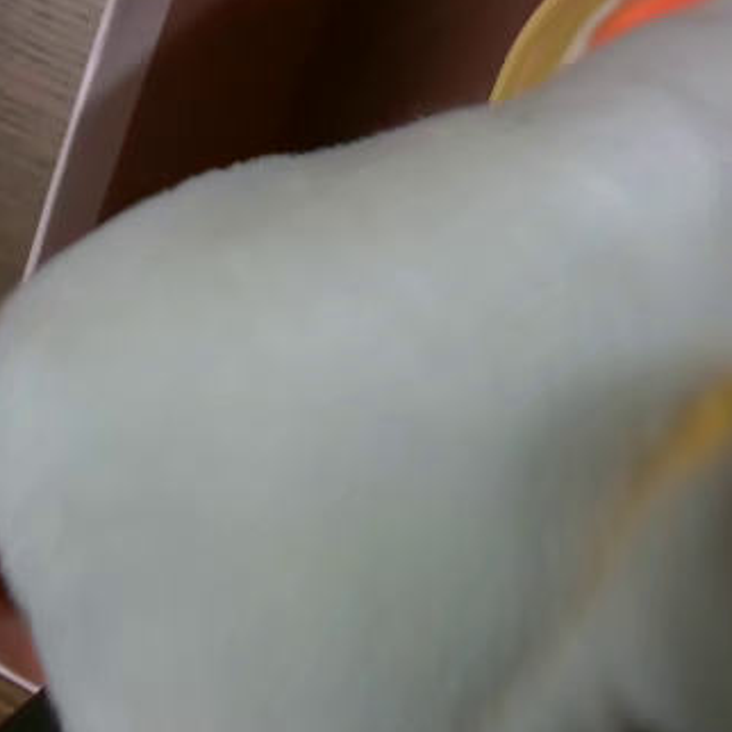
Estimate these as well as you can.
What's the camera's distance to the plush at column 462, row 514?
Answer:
7 centimeters
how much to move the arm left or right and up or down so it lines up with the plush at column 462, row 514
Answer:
Right 1 centimeter, up 3 centimeters
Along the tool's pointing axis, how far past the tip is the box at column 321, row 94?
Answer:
12 centimeters
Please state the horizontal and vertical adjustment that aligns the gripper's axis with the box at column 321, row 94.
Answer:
Left 1 centimeter, up 6 centimeters
